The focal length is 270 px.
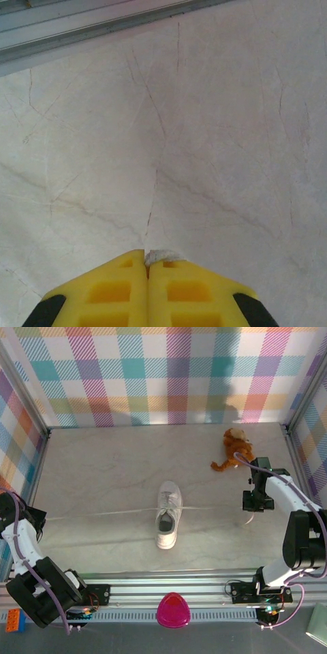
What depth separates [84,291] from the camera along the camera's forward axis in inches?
2.51

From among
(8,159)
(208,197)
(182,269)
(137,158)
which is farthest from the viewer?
(208,197)

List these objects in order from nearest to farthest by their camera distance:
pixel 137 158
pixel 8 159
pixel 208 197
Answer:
pixel 8 159, pixel 137 158, pixel 208 197

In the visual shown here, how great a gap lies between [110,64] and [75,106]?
3.6 centimetres

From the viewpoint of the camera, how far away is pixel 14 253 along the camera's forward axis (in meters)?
0.159

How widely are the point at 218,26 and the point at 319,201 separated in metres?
0.188

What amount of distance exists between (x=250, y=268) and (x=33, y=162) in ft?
0.651

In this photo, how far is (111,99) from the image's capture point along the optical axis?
0.175m

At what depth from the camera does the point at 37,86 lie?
15.6 cm

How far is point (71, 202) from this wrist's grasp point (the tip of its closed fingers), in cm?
9.6

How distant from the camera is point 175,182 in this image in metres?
0.200

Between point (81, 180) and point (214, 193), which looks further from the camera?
point (214, 193)

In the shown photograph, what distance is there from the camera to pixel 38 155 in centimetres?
16.0

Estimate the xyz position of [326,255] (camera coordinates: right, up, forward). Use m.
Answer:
(0.164, -0.093, 0.279)

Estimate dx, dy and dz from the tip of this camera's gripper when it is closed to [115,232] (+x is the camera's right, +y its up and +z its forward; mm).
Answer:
(-28, -13, 92)

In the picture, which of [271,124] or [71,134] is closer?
[71,134]

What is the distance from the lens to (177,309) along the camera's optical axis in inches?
2.31

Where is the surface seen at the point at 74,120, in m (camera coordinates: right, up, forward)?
(-0.056, 0.027, 0.166)

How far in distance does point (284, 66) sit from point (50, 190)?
21.1cm

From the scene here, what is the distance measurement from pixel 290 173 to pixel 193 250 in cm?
11.3

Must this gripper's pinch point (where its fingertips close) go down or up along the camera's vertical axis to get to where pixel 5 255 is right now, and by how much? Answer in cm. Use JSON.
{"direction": "down", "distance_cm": 2.1}

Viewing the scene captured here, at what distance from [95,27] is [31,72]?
2.14 inches

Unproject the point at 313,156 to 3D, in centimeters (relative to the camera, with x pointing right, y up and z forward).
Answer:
(13.9, 0.7, 25.6)

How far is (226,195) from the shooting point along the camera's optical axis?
0.220 meters

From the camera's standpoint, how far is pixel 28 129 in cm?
15.6

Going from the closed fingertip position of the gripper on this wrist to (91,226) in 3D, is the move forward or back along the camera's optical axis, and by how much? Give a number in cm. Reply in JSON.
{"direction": "forward", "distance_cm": 8.5}
